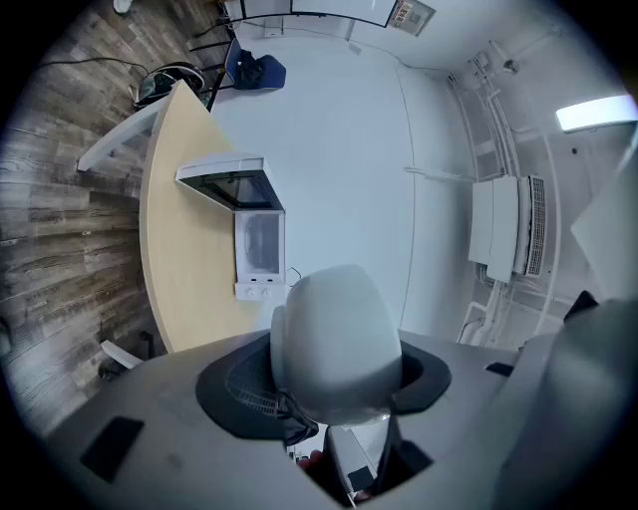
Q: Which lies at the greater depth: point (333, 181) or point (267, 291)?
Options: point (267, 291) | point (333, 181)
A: point (333, 181)
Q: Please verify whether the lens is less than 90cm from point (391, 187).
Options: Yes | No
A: No
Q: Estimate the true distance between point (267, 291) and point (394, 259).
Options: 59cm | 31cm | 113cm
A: 113cm
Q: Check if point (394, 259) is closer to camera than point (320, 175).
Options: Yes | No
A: No
